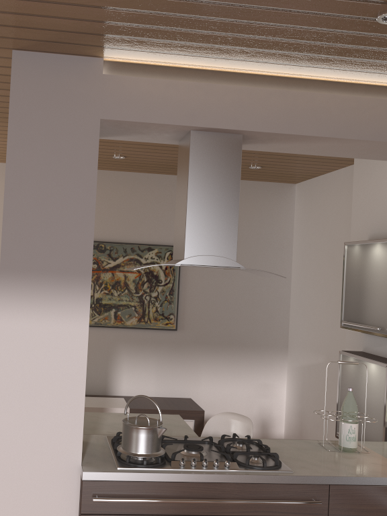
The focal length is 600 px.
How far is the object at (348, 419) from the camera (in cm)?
305.8
